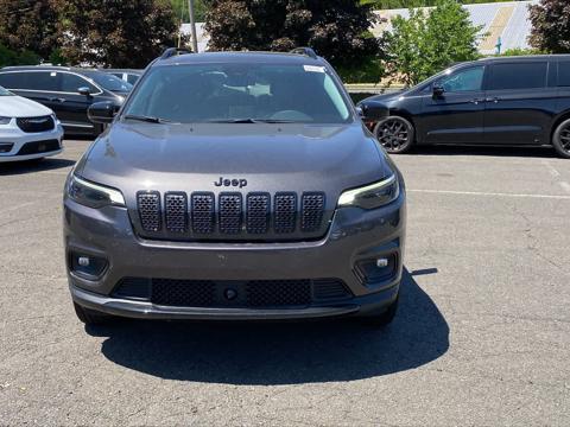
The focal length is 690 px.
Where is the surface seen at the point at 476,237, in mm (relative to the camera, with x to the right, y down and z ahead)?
(1870, 238, 6829)

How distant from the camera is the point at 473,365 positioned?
385cm

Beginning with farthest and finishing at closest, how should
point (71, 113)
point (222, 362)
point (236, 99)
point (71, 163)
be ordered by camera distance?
point (71, 113), point (71, 163), point (236, 99), point (222, 362)

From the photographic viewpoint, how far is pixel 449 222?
7500 mm

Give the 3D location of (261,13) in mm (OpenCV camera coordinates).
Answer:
(-897, -7714, 26475)

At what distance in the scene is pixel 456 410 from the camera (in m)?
3.34

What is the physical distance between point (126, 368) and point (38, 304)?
4.17ft

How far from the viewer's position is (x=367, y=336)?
4210mm

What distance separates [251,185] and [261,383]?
40.6 inches

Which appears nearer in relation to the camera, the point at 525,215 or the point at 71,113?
the point at 525,215

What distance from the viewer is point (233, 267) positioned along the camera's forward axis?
11.0 ft

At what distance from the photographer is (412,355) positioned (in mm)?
3960

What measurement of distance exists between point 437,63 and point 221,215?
21.5 metres

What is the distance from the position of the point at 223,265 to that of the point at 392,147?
1035cm

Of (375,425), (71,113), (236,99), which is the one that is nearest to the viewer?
(375,425)

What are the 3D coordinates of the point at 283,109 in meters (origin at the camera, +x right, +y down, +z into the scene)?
(-0.01, -0.72, 4.77)

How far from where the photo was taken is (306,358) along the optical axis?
387 centimetres

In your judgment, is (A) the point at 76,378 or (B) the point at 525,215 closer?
(A) the point at 76,378

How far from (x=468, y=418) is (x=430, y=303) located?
1.61m

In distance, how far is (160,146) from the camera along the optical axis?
12.6ft

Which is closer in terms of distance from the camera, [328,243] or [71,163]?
[328,243]

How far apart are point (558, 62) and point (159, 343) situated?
433 inches

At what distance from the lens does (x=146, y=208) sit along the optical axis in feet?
11.2
